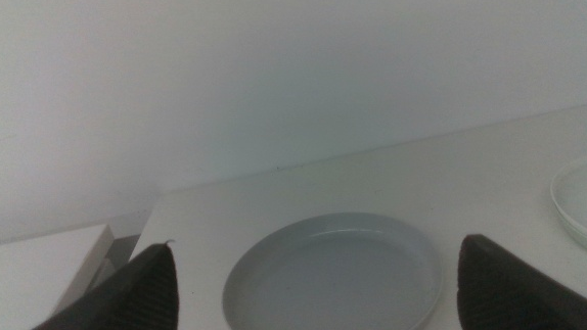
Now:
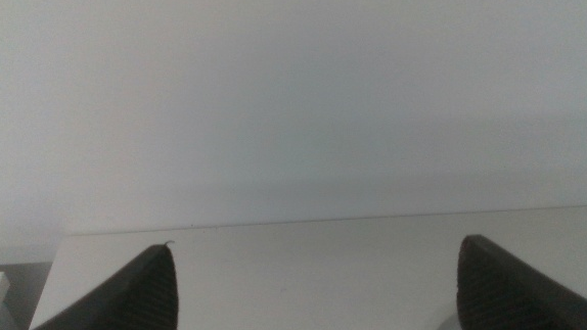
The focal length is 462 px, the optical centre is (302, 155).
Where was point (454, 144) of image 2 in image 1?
[529, 22]
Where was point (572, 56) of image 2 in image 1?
out of view
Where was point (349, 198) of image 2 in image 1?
[429, 110]
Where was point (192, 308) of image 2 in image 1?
[282, 216]
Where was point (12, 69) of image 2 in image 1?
[95, 10]
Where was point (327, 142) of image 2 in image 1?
[391, 42]
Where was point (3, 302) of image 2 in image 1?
[103, 250]
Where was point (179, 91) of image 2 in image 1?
[238, 7]
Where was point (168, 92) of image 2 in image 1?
[229, 10]
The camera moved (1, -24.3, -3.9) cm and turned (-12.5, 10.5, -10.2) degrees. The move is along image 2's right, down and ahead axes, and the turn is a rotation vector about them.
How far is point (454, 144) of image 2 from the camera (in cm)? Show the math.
In image 1: (529, 22)
Lens distortion: small
Corrected for the turn = (529, 22) rotated by (12.5, -10.5, 10.2) degrees = (473, -44)
Parallax in y = -44 - 144 = -188 px
Pixels from centre = -44 - 155 = -199 px
Depth = (focal length * move down - pixels from centre * move ahead) / parallax = (462 * (-24.3) - (-199) * (-3.9)) / (-188) = (-11226.6 - 776.1) / (-188) = -12002.7 / (-188) = 63.8 cm
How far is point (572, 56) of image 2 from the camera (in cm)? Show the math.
In image 1: out of view, so can't triangulate
Depth: about 58.8 cm
